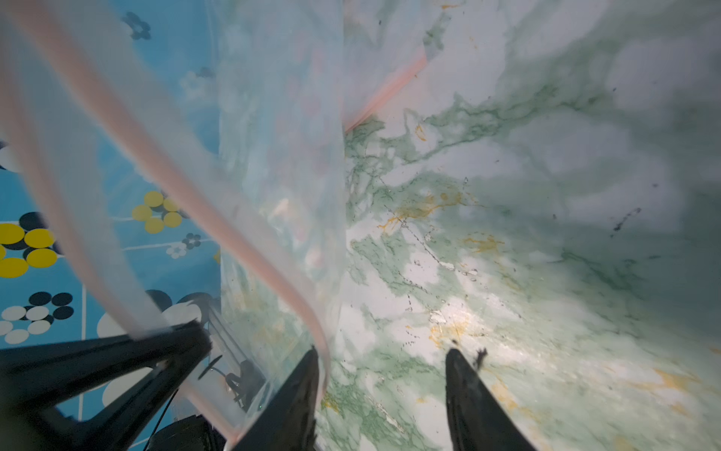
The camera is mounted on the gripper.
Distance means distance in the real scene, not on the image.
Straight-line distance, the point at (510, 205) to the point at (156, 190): 22.7 inches.
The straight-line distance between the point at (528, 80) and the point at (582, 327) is 4.7 inches.
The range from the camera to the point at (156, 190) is 18.1 inches.
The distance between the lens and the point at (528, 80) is 5.2 inches.
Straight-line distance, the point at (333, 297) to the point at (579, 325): 7.5 inches.
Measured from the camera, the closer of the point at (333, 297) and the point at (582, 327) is the point at (582, 327).
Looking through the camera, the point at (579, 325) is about 4.8 inches away.
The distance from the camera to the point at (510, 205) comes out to 5.5 inches.
